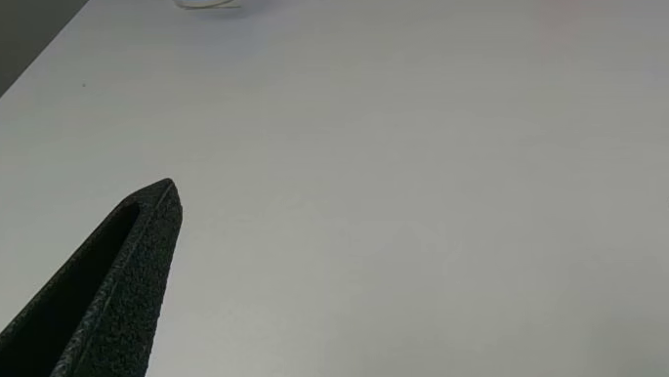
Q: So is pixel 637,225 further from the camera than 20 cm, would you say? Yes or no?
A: Yes
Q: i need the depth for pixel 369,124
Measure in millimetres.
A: 392
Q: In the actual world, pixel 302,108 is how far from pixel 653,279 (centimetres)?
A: 23.6
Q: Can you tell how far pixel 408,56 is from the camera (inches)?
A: 17.8
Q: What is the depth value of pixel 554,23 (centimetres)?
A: 46.9
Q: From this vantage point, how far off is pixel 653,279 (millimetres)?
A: 273
